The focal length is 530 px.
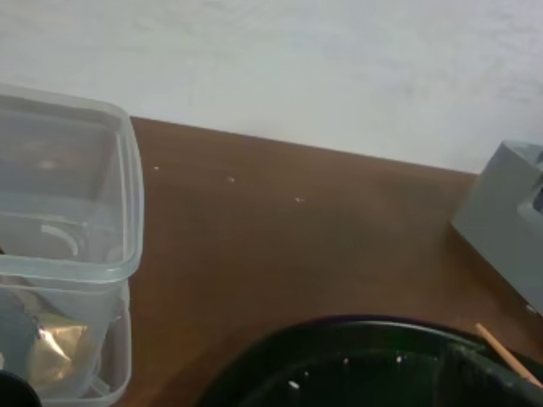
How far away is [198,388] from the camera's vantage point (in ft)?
1.013

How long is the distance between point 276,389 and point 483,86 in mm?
540

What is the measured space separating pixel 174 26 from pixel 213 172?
0.547ft

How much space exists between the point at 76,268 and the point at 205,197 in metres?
0.299

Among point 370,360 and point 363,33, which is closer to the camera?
point 370,360

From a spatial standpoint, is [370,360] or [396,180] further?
[396,180]

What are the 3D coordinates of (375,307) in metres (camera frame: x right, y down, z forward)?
(0.080, 0.082, 0.439)

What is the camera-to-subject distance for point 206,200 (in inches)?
19.49

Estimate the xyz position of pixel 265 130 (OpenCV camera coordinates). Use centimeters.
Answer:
(-1.1, -9.1, 66.3)

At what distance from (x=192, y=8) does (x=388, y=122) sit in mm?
295

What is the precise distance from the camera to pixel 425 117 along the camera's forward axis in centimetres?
71.7

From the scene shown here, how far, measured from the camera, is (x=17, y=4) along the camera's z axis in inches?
19.66

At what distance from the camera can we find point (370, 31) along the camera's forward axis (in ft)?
2.064

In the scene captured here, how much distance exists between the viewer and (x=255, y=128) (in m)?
0.658

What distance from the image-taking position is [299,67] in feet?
2.062

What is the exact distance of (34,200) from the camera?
1.237 ft

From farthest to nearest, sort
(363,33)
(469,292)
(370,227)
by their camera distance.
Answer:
(363,33)
(370,227)
(469,292)

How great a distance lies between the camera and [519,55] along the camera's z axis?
0.704m

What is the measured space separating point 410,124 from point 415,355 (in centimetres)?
39.6

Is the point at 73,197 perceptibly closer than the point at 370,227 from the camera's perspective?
Yes

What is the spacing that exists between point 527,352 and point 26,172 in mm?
412

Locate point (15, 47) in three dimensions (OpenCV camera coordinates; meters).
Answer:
(-0.273, -0.167, 0.521)

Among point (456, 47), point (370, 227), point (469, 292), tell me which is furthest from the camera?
point (456, 47)
